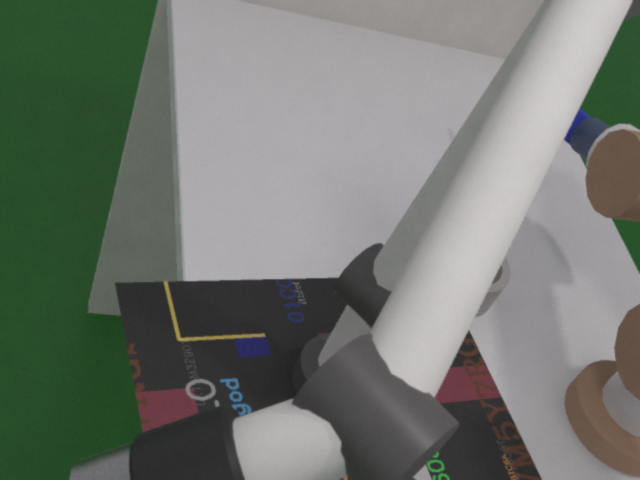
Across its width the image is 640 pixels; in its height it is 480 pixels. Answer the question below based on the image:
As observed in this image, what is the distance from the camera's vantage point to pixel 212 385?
2.664 feet

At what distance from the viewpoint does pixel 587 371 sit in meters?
0.94

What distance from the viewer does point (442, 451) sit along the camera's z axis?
0.85m

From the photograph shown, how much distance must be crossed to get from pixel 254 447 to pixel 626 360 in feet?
1.82

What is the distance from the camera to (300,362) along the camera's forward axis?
82.6 centimetres

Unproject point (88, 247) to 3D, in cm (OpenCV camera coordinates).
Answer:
(-51.3, 1.7, 190.6)

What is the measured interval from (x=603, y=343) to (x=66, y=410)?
102.6cm

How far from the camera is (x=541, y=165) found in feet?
1.62

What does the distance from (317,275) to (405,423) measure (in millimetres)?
540

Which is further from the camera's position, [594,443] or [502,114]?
[594,443]

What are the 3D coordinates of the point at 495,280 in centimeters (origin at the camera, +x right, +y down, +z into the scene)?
(20.5, 4.7, 100.2)

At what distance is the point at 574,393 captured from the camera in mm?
928

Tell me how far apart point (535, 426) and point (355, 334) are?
267 mm

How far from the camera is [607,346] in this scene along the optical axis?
3.399 feet

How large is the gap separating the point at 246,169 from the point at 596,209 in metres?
0.41

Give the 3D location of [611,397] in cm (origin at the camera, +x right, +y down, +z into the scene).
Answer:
(30.8, 16.6, 90.8)

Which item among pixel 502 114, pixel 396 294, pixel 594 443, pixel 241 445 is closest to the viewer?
pixel 241 445

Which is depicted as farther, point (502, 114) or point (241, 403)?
point (241, 403)

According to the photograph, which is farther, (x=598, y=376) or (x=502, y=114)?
(x=598, y=376)

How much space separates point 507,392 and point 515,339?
82 millimetres

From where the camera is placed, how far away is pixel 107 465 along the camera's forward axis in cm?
44.0

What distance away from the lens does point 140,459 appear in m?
0.43

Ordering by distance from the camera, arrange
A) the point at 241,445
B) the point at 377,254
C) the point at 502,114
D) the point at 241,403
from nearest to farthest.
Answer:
the point at 241,445 < the point at 502,114 < the point at 377,254 < the point at 241,403
